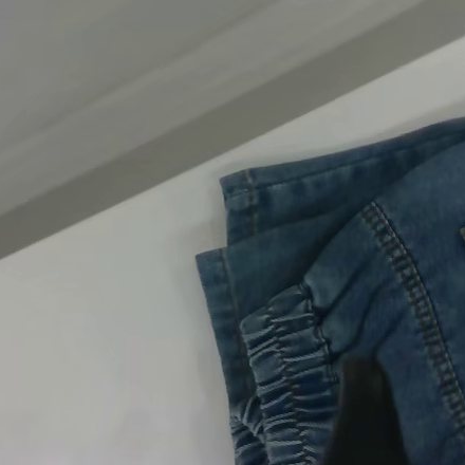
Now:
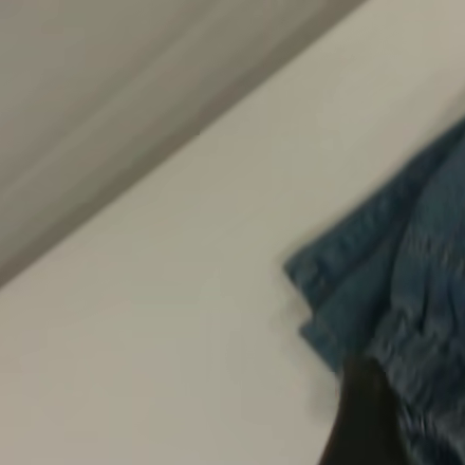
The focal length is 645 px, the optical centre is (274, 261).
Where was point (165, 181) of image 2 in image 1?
[386, 103]
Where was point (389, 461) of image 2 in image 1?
on the gripper
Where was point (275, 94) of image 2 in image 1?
out of view
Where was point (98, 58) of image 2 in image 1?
out of view
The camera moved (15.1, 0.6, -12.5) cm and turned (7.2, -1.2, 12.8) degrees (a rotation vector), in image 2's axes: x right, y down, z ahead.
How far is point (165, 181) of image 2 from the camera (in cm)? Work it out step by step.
Same point in image 1: (386, 103)
Lens distortion: small
Corrected for the turn = (386, 103) rotated by (-7.2, 1.2, -12.8) degrees = (369, 164)
Disparity in x = 369 − 165 = 204 px
Pixels from centre = 369 − 274 = 95 px
Depth = (focal length × move right − pixels from centre × move ahead) ÷ disparity = (645 × 15.1 − 95 × (-12.5)) ÷ 204 = (9739.5 − (-1187.5)) ÷ 204 = 10927 ÷ 204 = 53.6 cm
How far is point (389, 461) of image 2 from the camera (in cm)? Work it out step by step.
Same point in image 1: it moves with the camera, so can't triangulate
Estimated depth ≈ 9.0 cm
